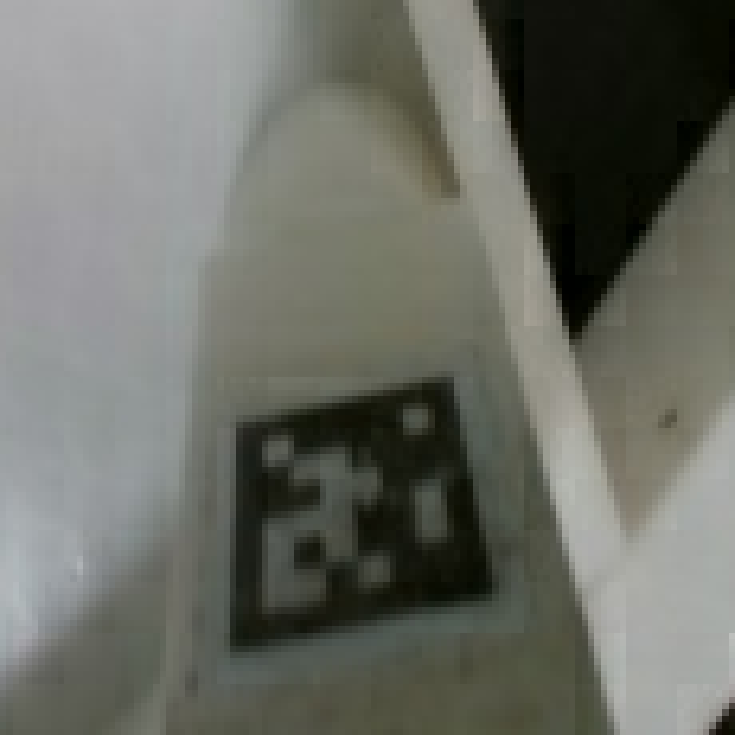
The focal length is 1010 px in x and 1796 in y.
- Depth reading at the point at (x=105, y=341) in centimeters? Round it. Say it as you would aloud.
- Fourteen centimetres.
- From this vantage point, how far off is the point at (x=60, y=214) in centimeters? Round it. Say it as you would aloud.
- Thirteen centimetres.
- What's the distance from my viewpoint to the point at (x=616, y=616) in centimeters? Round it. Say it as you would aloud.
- Thirteen centimetres.
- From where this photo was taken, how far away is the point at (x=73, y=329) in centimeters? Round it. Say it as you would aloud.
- Fourteen centimetres.
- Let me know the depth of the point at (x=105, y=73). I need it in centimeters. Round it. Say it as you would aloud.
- Thirteen centimetres.
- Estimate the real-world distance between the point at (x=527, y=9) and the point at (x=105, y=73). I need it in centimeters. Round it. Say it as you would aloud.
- Six centimetres.
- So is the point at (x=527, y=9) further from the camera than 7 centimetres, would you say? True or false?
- True.
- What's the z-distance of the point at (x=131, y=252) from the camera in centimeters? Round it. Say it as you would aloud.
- Fourteen centimetres.
